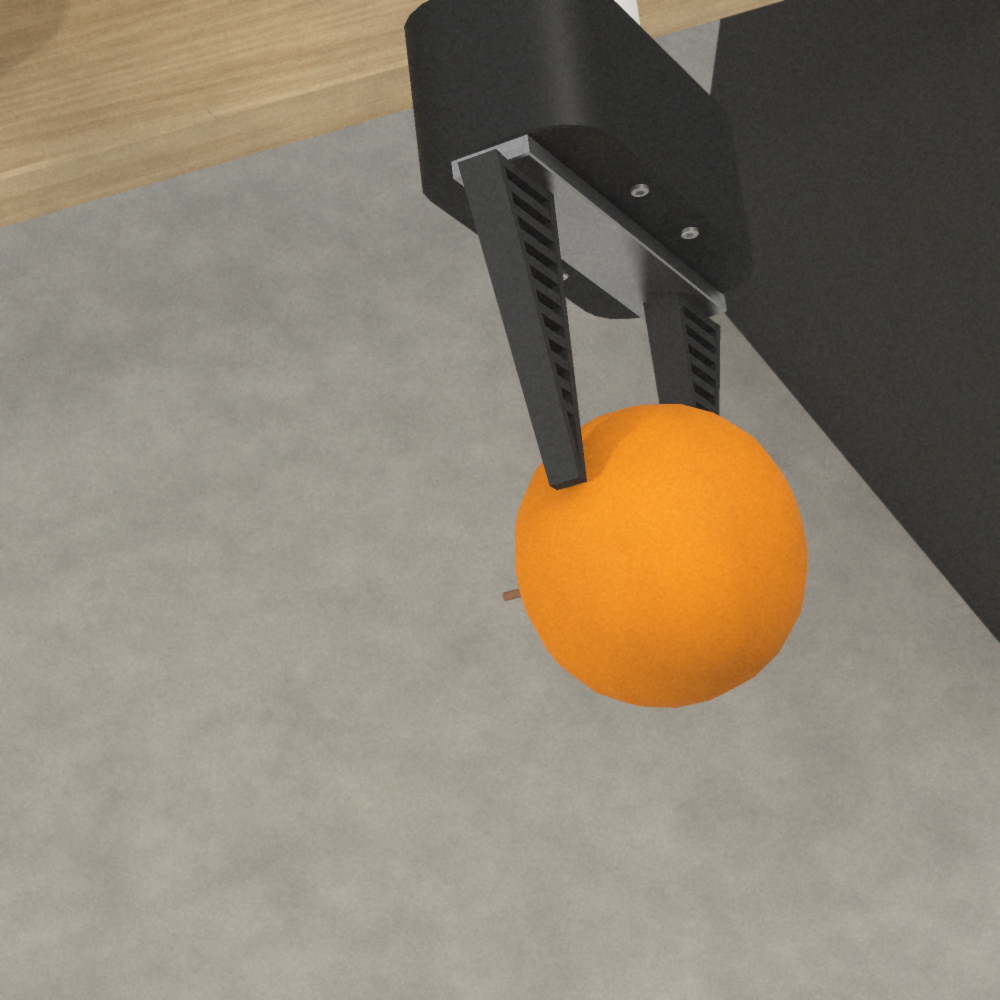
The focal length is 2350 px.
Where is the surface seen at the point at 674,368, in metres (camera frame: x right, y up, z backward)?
(0.051, 0.038, -0.684)

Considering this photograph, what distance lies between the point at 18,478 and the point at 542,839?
0.568 m

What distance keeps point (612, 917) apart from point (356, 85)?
83.4 cm

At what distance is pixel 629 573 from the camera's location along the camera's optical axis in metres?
0.587

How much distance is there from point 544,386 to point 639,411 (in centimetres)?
3.3

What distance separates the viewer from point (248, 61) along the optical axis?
108.2 centimetres

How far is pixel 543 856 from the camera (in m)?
1.767

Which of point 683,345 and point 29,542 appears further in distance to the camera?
point 29,542

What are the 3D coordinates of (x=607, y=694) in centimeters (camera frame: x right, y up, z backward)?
(2.8, -5.1, -61.8)

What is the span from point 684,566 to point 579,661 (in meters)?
0.041

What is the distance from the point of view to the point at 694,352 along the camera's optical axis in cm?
69.6

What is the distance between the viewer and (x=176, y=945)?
170.2cm

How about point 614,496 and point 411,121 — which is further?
point 411,121

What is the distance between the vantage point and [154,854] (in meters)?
1.753

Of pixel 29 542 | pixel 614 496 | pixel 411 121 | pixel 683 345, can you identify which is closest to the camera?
pixel 614 496

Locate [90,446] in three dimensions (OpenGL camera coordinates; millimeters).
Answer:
(-354, 46, -2031)

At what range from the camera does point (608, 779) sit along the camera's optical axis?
5.962ft

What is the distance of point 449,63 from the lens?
61.8 cm

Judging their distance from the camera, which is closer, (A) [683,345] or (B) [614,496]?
(B) [614,496]

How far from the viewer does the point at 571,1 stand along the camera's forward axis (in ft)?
2.016

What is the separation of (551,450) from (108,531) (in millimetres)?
1414

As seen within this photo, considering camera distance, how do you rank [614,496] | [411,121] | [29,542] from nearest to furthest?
[614,496] → [29,542] → [411,121]

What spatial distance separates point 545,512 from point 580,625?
0.031m
